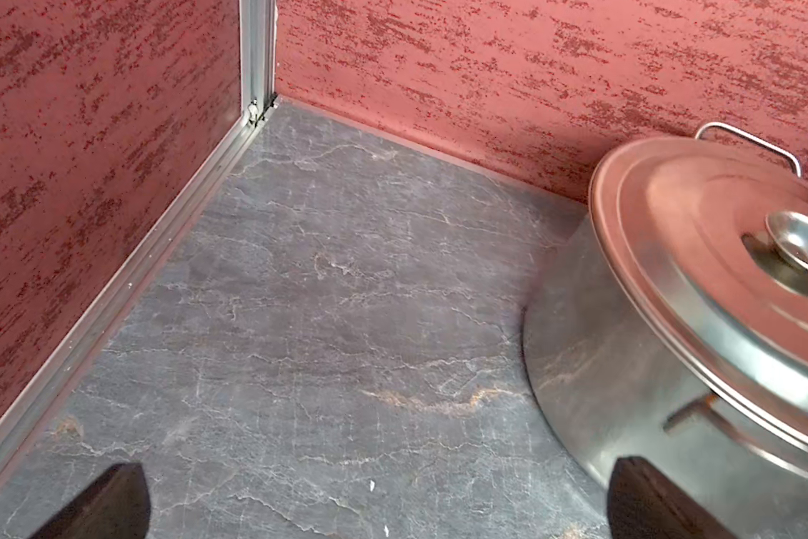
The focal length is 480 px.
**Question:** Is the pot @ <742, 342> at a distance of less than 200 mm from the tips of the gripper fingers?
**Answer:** no

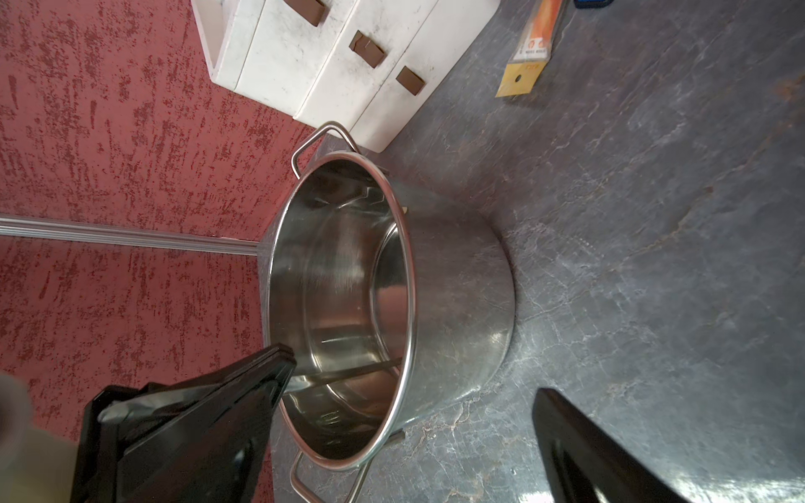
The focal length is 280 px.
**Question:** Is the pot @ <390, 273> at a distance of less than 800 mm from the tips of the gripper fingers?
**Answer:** yes

